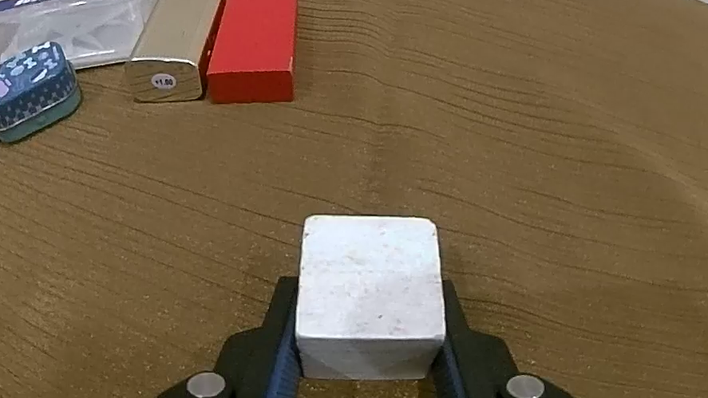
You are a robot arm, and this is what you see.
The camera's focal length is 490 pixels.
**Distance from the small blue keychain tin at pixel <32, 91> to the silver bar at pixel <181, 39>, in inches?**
2.3

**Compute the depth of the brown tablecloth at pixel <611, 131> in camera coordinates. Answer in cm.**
17.0

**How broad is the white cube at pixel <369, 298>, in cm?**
3.0

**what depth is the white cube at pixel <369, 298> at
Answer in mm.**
95

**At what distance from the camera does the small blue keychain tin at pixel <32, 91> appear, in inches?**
5.6

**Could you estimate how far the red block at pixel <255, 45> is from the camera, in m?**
0.169

